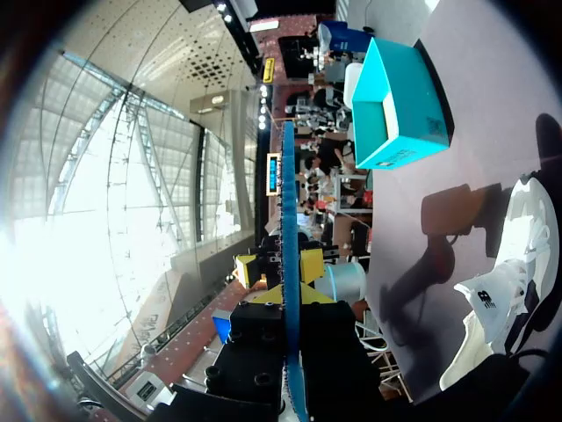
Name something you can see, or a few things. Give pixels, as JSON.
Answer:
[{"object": "insole", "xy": [287, 220]}]

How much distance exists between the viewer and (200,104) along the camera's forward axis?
5.122m

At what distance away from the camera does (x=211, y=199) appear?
20.031ft

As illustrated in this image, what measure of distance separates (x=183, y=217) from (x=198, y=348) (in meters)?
3.898

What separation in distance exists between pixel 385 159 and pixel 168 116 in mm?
6383

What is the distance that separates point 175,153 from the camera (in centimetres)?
470.2

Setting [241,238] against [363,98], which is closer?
[363,98]

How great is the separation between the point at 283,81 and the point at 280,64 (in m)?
0.669

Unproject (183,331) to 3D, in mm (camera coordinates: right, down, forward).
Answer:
(-2159, 2278, 2651)

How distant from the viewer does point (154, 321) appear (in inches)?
120.42

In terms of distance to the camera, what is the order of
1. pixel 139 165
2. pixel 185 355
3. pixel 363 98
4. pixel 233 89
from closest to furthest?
pixel 363 98 → pixel 185 355 → pixel 139 165 → pixel 233 89

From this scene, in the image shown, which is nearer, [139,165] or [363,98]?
[363,98]

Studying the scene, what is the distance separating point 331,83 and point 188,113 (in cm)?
497.1

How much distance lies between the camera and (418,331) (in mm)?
346

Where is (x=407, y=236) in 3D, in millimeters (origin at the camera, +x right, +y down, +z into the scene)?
(362, 63, 509)

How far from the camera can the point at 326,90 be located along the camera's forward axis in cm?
307.3

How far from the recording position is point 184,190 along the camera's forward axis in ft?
16.689

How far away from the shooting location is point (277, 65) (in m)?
4.803
